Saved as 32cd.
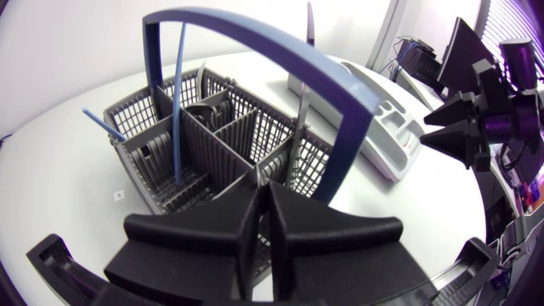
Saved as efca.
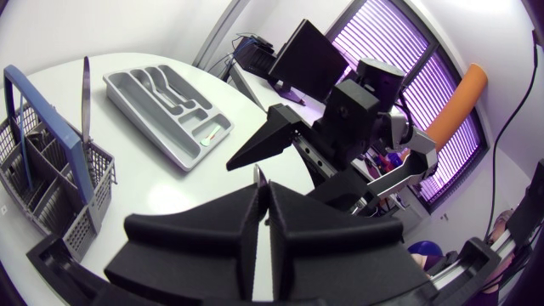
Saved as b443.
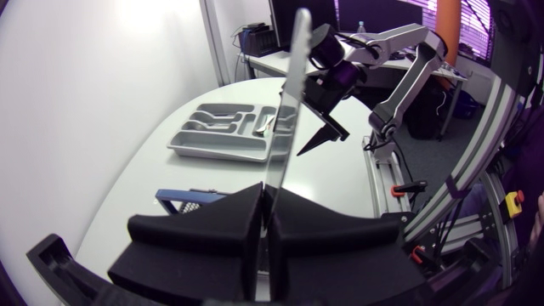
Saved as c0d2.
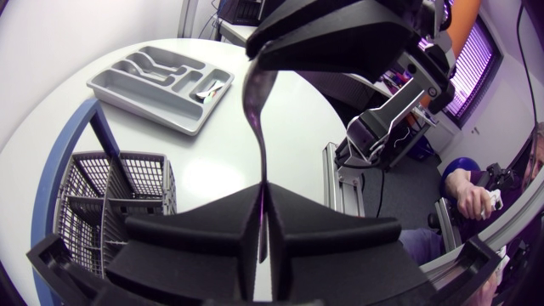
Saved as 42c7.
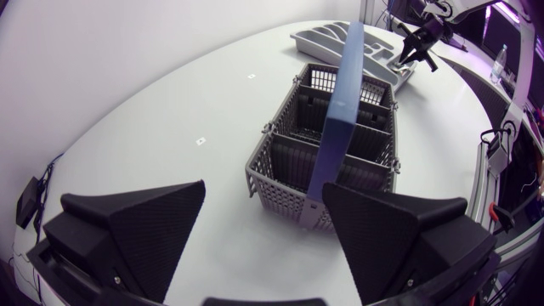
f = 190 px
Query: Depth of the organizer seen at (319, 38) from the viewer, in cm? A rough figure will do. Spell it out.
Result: Fifty-five centimetres.
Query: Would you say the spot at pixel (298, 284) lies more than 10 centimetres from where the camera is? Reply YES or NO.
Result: YES.
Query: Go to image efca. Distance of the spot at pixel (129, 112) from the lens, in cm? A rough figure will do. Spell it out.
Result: Thirty-nine centimetres.
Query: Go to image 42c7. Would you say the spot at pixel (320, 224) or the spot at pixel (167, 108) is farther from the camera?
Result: The spot at pixel (167, 108).
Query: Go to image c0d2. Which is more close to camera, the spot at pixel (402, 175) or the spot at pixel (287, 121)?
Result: The spot at pixel (287, 121).
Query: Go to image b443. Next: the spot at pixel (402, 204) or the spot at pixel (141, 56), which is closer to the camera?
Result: The spot at pixel (402, 204).
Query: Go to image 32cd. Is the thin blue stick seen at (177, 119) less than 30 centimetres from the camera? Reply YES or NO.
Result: YES.
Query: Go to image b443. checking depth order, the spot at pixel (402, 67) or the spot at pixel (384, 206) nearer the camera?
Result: The spot at pixel (384, 206).
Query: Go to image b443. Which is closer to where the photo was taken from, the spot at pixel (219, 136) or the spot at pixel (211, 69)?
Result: The spot at pixel (219, 136).
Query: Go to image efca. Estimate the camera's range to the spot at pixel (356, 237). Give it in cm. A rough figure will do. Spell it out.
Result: Four centimetres.
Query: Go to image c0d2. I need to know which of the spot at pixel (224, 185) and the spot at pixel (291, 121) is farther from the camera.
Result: The spot at pixel (291, 121).
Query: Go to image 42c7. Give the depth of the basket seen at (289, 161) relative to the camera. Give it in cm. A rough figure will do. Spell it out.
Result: Twenty-three centimetres.
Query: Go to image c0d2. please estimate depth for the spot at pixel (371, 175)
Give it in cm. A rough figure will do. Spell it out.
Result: One hundred sixty centimetres.
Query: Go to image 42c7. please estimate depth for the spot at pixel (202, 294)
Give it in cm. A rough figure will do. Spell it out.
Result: Nineteen centimetres.
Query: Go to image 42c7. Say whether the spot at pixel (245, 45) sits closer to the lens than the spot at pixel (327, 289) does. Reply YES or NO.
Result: NO.
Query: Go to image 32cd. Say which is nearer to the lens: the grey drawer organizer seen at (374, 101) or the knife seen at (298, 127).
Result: The grey drawer organizer.
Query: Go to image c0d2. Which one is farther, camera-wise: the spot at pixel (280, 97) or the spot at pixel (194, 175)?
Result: The spot at pixel (280, 97).
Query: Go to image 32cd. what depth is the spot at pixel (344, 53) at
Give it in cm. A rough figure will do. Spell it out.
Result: Ninety-five centimetres.
